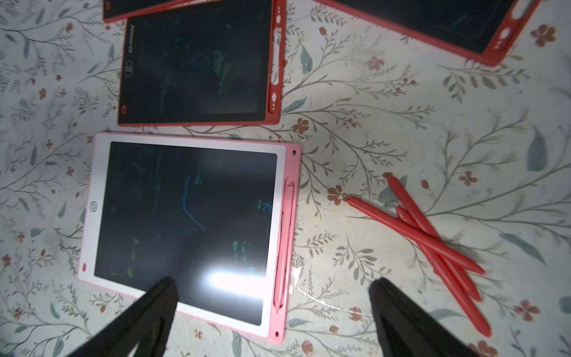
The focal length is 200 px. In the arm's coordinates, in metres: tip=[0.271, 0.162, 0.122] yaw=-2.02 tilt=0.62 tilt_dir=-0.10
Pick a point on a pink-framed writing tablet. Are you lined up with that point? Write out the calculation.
Pink-framed writing tablet: pixel (185, 217)
Where the gripper would land if lowered straight down: (304, 242)
Gap right in the image ≈ -0.137 m
Gap up in the image ≈ 0.021 m
Image right, in the arm's axes = (cos(yaw), sin(yaw)) = (cos(-2.02), sin(-2.02)) = (-0.434, -0.901)
Image up, in the arm's axes = (-sin(yaw), cos(yaw)) = (0.901, -0.434)
Move = gap right · image right + gap up · image up = -0.137 · (-0.434, -0.901) + 0.021 · (0.901, -0.434) = (0.078, 0.114) m
Target = tip + move = (0.271, 0.162) + (0.078, 0.114) = (0.349, 0.276) m
Distance to move = √(0.078² + 0.114²) = 0.138 m
Lined up (within 0.02 m)? 0.138 ≥ 0.02, so no
